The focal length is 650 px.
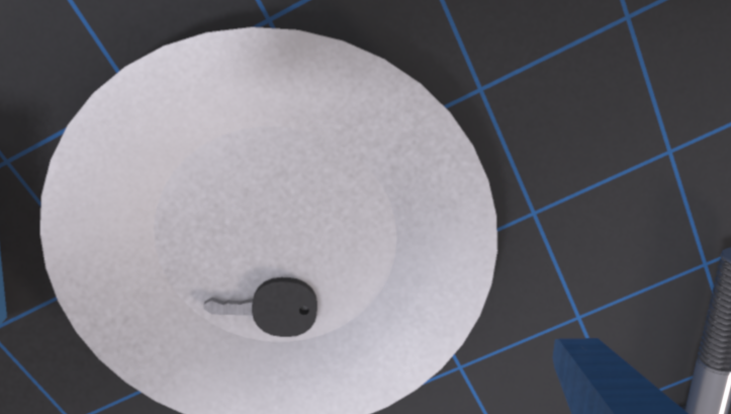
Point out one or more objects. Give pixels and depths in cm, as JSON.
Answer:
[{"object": "key", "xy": [274, 307], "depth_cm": 25.1}, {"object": "plate", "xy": [260, 202], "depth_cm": 23.7}, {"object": "bolt", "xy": [725, 339], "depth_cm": 25.3}]

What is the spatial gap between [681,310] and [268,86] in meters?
0.190

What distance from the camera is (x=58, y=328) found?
0.261 metres

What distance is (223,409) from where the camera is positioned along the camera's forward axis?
0.856 feet

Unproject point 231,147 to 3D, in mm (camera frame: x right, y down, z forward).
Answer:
(-47, -21, 228)

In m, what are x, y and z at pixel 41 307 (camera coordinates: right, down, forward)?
(-0.128, 0.039, 0.256)

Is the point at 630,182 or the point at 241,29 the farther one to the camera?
the point at 630,182

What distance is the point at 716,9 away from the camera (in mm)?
219

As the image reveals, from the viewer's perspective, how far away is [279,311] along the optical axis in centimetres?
25.2

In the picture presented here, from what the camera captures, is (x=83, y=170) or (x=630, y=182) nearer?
(x=83, y=170)

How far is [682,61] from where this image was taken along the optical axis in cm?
22.6

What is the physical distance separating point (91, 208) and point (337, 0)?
0.361ft

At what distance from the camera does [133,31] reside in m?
0.215

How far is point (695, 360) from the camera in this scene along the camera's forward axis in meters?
0.280

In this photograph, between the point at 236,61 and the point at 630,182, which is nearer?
the point at 236,61

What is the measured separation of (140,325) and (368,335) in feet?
0.289

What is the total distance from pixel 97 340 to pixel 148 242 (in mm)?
42

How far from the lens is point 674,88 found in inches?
9.05
